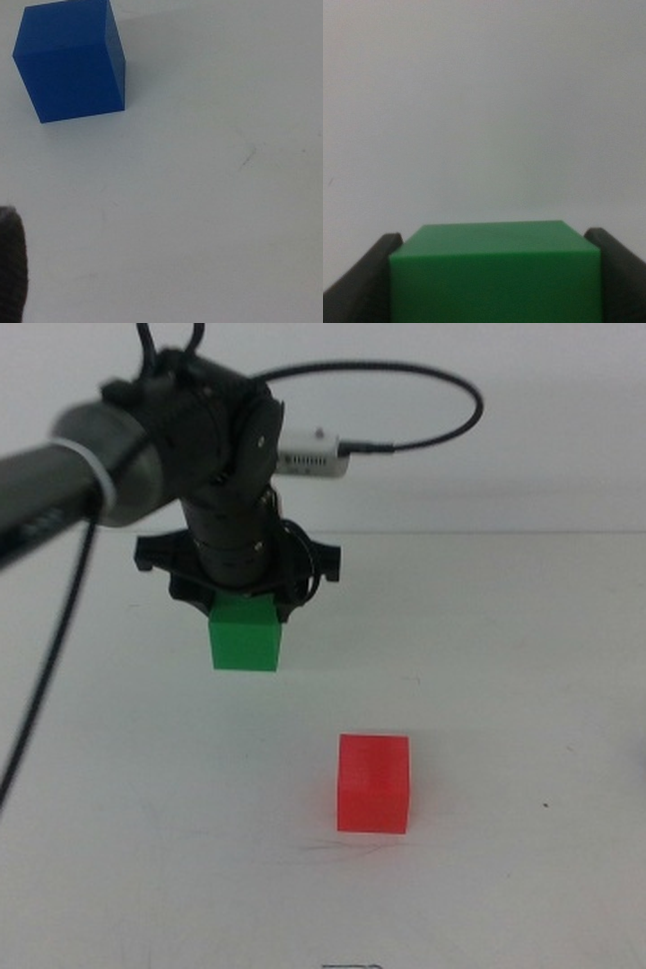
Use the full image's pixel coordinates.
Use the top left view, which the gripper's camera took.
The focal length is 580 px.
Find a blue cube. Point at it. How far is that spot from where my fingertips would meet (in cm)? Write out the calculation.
Where the fingertips would meet: at (198, 251), depth ≈ 11.9 cm
Blue cube: at (68, 58), depth ≈ 31.6 cm
Forward = object depth − fingertip depth = 31.6 − 11.9 = 19.7 cm
Right of the fingertips ≈ -5.8 cm
Down from the fingertips ≈ -5.2 cm
Straight-line distance = √(forward² + right² + down²) = √(19.7² + (-5.8)² + (-5.2)²) = 21.2 cm
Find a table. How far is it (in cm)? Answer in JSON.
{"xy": [300, 53], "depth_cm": 36.1}
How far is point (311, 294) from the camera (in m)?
0.24
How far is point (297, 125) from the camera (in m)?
0.31
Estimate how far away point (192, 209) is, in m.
0.28
